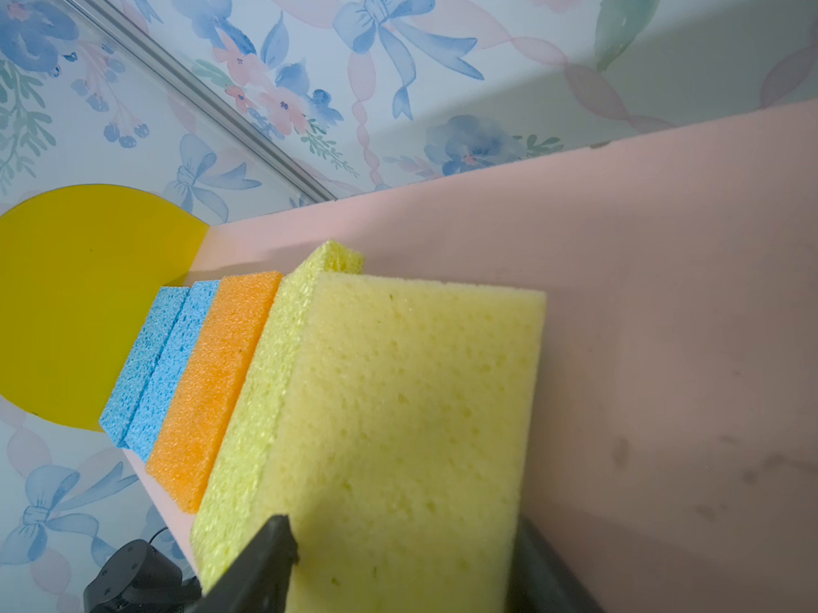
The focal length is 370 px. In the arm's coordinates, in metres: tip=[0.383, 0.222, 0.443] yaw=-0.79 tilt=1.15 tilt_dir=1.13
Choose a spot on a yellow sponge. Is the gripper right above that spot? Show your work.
Yellow sponge: at (221, 535)
Where the gripper would land: (391, 535)
Gap right in the picture ≈ -0.081 m
Gap up in the picture ≈ 0.005 m
Picture right, in the arm's axes = (cos(yaw), sin(yaw)) = (cos(-0.79), sin(-0.79)) = (0.704, -0.710)
Picture up, in the arm's axes = (-sin(yaw), cos(yaw)) = (0.710, 0.704)
Move = gap right × picture right + gap up × picture up = -0.081 × (0.704, -0.710) + 0.005 × (0.710, 0.704) = (-0.053, 0.061) m
Goal = tip + move = (0.383, 0.222) + (-0.053, 0.061) = (0.330, 0.283) m
Length of the move = √((-0.053)² + 0.061²) = 0.081 m
Lined up (within 0.02 m)? 0.081 ≥ 0.02, so no
